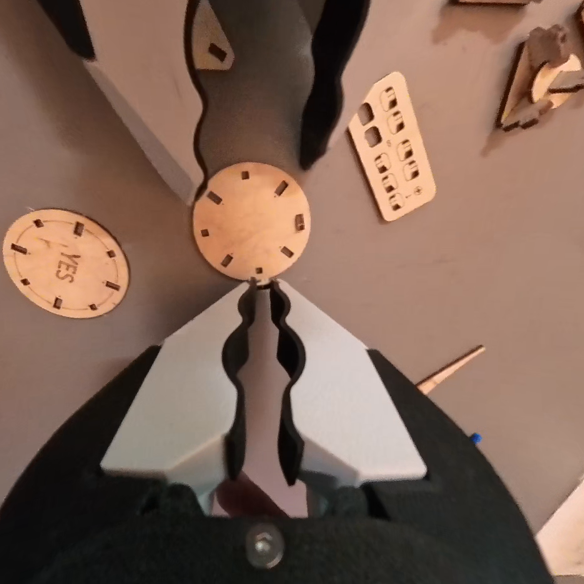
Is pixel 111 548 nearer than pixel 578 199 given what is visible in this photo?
Yes

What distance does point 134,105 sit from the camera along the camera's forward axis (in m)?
0.079

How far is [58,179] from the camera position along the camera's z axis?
0.134m

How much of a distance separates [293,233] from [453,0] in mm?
97

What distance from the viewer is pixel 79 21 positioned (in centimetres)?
6.2

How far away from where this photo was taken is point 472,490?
0.062m

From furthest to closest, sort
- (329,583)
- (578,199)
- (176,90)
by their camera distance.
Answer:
(578,199) > (176,90) > (329,583)

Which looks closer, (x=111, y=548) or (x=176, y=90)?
(x=111, y=548)

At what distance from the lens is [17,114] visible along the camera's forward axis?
0.123 m

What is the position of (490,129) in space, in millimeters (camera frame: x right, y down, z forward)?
(82, -67, 153)

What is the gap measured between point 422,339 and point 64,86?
0.203m

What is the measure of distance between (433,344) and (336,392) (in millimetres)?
140

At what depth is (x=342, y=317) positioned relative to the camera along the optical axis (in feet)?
0.603

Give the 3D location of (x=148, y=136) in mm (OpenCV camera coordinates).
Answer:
(-39, -42, 91)

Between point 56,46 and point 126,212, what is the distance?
0.058 m

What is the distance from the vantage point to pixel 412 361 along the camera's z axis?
204 mm

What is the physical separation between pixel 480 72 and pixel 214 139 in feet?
0.352

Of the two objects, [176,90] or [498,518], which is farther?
[176,90]

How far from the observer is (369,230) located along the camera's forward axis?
0.541 feet

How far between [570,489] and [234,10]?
0.400 metres

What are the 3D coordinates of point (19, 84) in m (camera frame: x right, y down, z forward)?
(-0.099, -0.075, 0.119)

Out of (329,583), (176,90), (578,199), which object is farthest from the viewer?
(578,199)

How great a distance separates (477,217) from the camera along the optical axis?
0.170 meters
